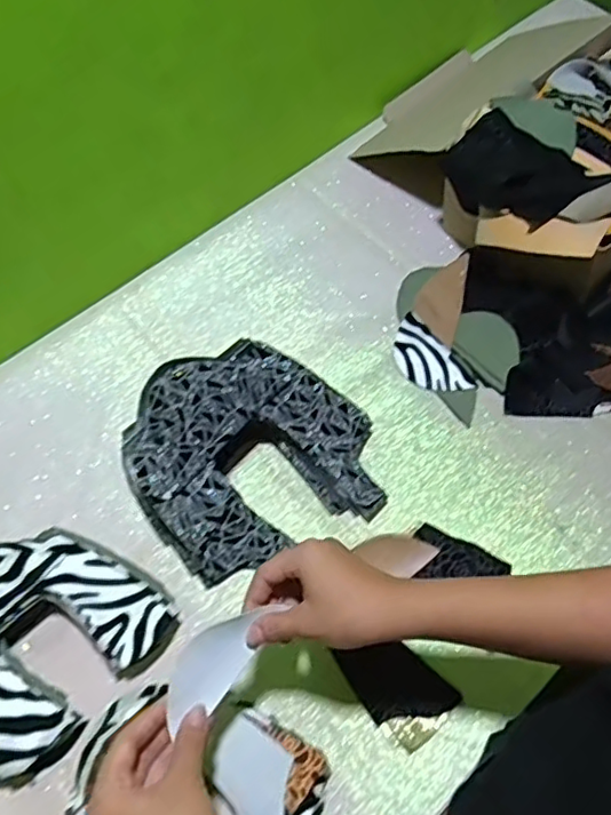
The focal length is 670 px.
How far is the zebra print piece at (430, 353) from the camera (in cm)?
69.0
